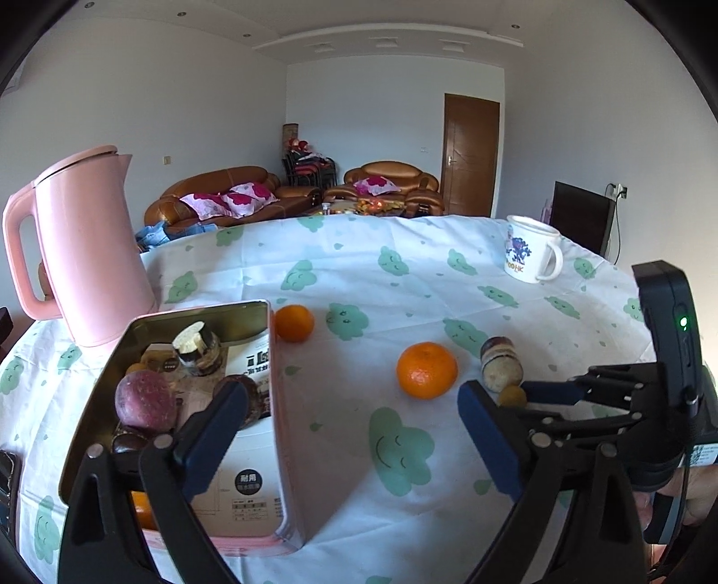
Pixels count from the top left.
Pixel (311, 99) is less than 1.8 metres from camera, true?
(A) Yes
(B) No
B

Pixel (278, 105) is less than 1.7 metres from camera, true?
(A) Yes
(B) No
B

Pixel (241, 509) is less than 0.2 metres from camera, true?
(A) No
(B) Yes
B

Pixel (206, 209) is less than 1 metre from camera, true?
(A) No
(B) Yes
A

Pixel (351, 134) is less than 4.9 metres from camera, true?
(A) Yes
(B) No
A

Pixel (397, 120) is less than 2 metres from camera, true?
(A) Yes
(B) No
B

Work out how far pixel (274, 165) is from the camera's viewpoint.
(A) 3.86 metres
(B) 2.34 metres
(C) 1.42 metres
A

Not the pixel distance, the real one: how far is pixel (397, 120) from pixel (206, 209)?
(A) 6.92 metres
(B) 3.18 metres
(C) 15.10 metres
B

